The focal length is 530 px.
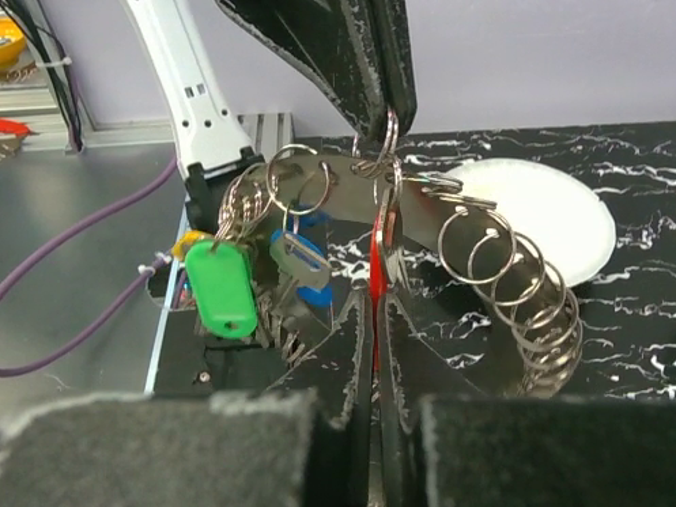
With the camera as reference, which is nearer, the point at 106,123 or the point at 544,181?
the point at 544,181

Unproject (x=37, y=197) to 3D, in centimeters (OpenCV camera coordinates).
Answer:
(-37.2, -7.0, 68.6)

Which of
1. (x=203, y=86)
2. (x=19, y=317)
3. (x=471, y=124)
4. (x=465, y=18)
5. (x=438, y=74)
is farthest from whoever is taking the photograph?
(x=471, y=124)

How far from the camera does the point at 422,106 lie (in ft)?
2.605

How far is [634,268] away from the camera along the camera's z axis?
0.564 meters

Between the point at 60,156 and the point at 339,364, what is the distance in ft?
2.501

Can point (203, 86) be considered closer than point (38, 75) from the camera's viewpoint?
Yes

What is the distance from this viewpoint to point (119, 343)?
1.743ft

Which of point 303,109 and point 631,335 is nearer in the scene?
point 631,335

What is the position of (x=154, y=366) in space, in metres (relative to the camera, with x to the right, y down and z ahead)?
(-0.169, 0.104, 0.511)

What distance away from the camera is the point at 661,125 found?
747 millimetres

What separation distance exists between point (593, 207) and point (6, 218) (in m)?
0.687

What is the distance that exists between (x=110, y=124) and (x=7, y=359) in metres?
0.386

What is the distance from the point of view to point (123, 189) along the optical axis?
0.692m

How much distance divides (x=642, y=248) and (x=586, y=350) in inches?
6.74

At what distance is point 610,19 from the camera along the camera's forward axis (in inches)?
27.66

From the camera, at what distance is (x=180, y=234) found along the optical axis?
629 mm

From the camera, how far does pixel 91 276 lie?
59.3 cm

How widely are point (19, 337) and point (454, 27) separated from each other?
2.072 feet

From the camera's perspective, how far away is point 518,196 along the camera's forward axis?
62.4 centimetres

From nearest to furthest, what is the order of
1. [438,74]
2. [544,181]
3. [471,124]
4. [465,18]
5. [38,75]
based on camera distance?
[544,181] < [465,18] < [438,74] < [471,124] < [38,75]

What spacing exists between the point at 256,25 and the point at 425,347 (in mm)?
119

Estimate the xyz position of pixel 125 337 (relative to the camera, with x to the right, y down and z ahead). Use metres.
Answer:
(-0.205, 0.081, 0.536)
